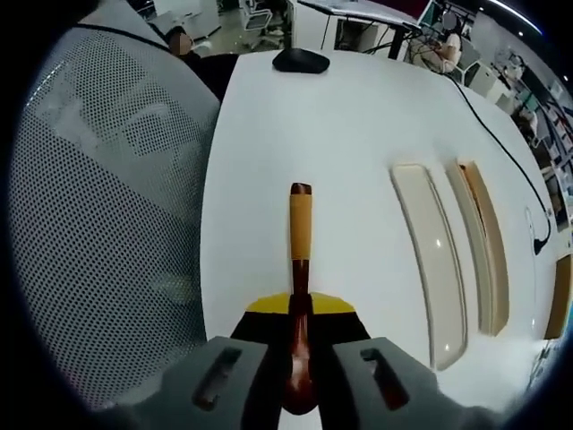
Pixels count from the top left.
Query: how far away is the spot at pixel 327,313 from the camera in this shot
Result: 83 mm
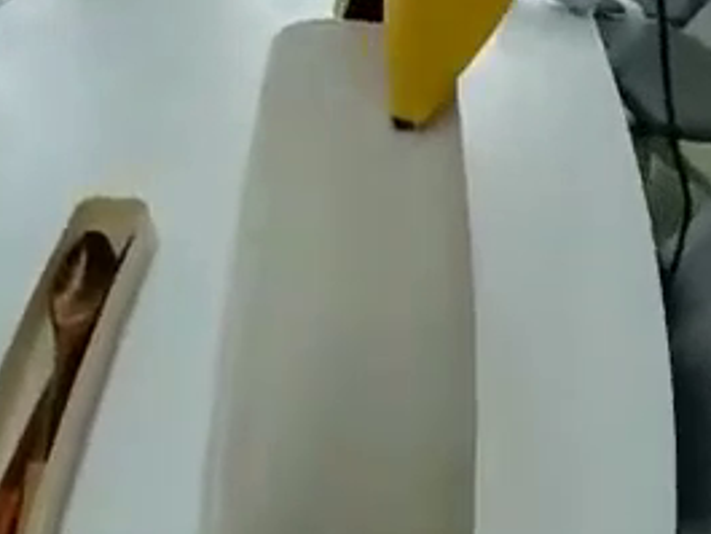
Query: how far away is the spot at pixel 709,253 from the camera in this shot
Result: 293 mm
